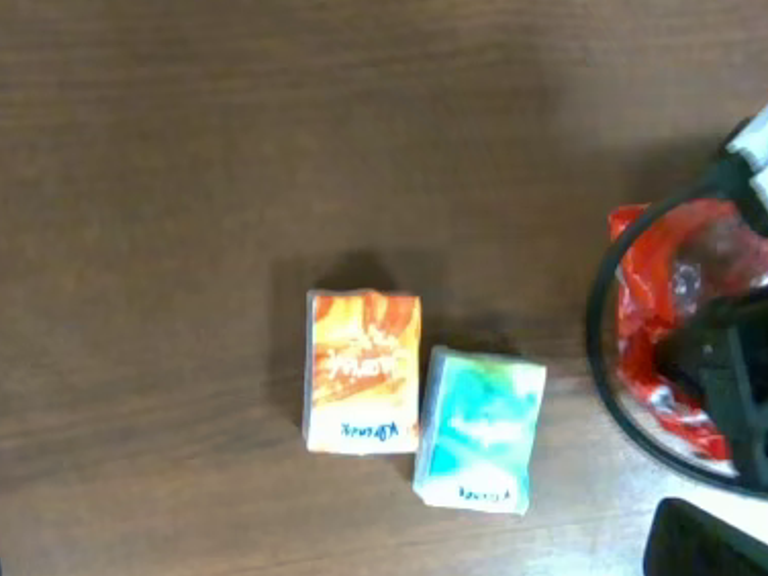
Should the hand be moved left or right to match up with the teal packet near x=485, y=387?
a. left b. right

b

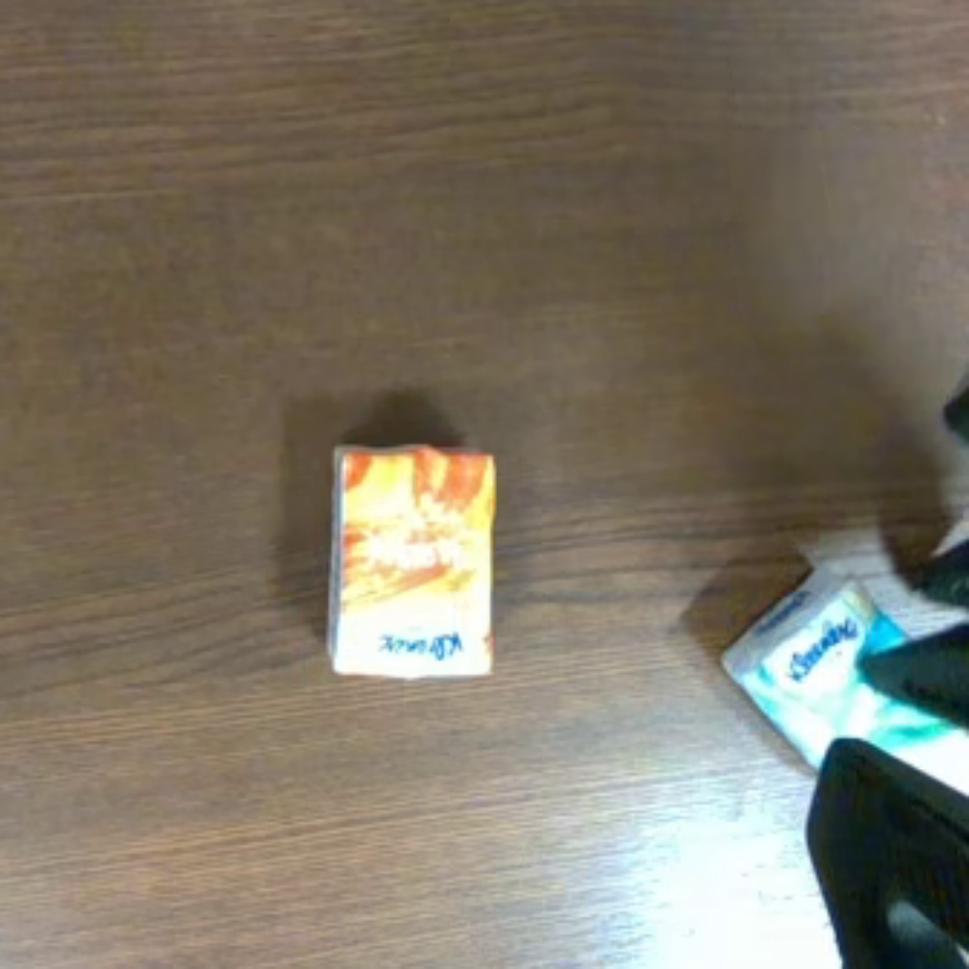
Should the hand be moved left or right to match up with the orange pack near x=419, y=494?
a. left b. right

b

